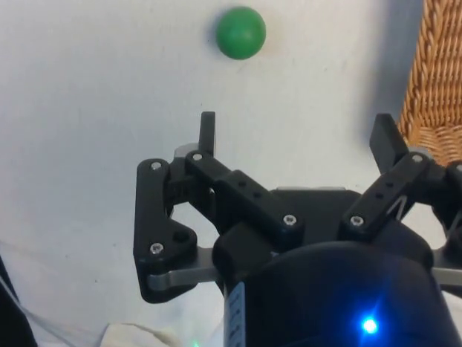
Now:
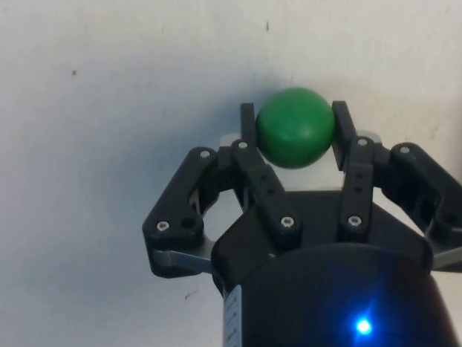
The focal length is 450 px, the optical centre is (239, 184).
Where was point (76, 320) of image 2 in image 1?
[80, 199]
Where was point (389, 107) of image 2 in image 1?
[314, 43]
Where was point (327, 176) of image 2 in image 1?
[271, 92]
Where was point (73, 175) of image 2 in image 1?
[92, 74]
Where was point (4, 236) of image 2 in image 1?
[36, 120]
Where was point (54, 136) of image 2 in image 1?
[83, 42]
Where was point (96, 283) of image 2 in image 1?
[99, 167]
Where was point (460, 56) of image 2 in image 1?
[360, 10]
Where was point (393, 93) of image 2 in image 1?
[316, 33]
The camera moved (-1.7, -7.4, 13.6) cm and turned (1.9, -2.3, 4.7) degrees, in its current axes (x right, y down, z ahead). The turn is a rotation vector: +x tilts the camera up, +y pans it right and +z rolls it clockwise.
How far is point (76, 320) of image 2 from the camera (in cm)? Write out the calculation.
Same point in image 1: (80, 199)
Lens distortion: small
With the camera's turn undone = (80, 199) rotated by (-1.9, 2.3, -4.7) degrees = (102, 226)
Disparity in y = 226 - 320 = -94 px
Pixels from centre = 226 - 184 = 42 px
Depth = (focal length × move down - pixels from centre × move ahead) / disparity = (450 × (-7.4) - 42 × 13.6) / (-94) = (-3330 - 571.2) / (-94) = -3901.2 / (-94) = 41.5 cm
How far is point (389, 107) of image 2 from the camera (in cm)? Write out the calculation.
Same point in image 1: (314, 43)
Lens distortion: small
With the camera's turn undone = (314, 43) rotated by (-1.9, 2.3, -4.7) degrees = (321, 52)
Disparity in x = 321 - 389 = -68 px
Pixels from centre = 321 - 239 = 82 px
Depth = (focal length × move right - pixels from centre × move ahead) / disparity = (450 × (-1.7) - 82 × 13.6) / (-68) = (-765 - 1115.2) / (-68) = -1880.2 / (-68) = 27.7 cm
